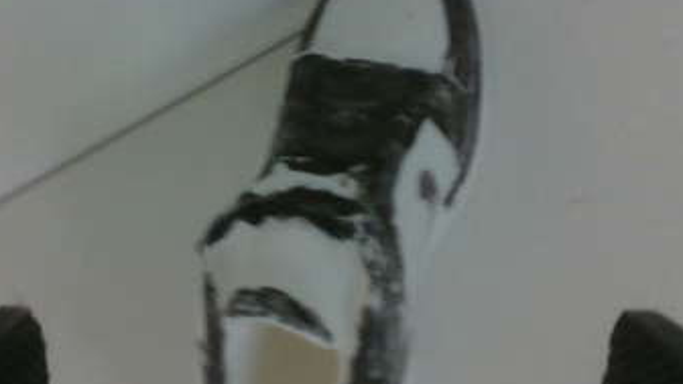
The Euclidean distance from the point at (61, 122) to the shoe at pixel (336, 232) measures 119 mm.
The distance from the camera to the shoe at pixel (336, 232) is 207 mm.
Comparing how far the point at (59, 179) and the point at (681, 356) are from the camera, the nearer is the point at (681, 356).
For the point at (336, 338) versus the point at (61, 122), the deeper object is the point at (61, 122).
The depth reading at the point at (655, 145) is 268 mm.
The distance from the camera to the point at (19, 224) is 304 mm.
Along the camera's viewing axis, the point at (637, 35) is 277 mm out.
